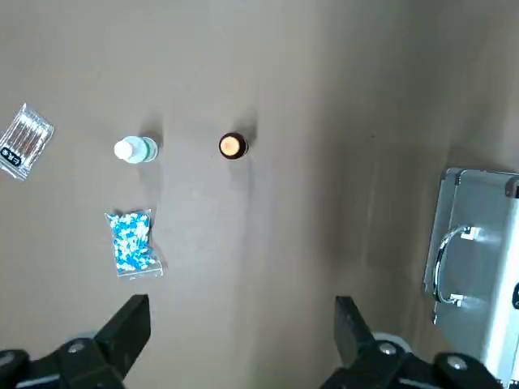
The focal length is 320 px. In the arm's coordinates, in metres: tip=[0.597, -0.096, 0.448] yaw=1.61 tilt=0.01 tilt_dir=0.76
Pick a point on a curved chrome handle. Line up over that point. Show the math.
Curved chrome handle: at (455, 299)
Where the gripper would land: (259, 194)
Error right in the picture: about 0.268 m
Error up in the picture: about -0.122 m
Picture right, in the arm's axes = (cos(yaw), sin(yaw)) = (cos(1.61), sin(1.61)) = (-0.039, 0.999)
Picture up, in the arm's axes = (-sin(yaw), cos(yaw)) = (-0.999, -0.039)
Move = error right * picture right + error up * picture up = 0.268 * (-0.039, 0.999) + (-0.122) * (-0.999, -0.039) = (0.111, 0.272) m
Target = tip + move = (0.597, -0.096) + (0.111, 0.272) = (0.708, 0.176) m
Length of the move = sqrt(0.111^2 + 0.272^2) = 0.294 m
Lined up before moving (within 0.02 m)? 0.294 >= 0.02, so no
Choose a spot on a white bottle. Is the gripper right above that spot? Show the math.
White bottle: at (134, 149)
Where the gripper would land: (259, 194)
Error right in the picture: about -0.201 m
Error up in the picture: about 0.084 m
Picture right, in the arm's axes = (cos(yaw), sin(yaw)) = (cos(1.61), sin(1.61)) = (-0.039, 0.999)
Picture up, in the arm's axes = (-sin(yaw), cos(yaw)) = (-0.999, -0.039)
Move = error right * picture right + error up * picture up = -0.201 * (-0.039, 0.999) + 0.084 * (-0.999, -0.039) = (-0.076, -0.204) m
Target = tip + move = (0.597, -0.096) + (-0.076, -0.204) = (0.521, -0.300) m
Length of the move = sqrt((-0.076)^2 + (-0.204)^2) = 0.218 m
Lined up (within 0.02 m)? 0.218 >= 0.02, so no
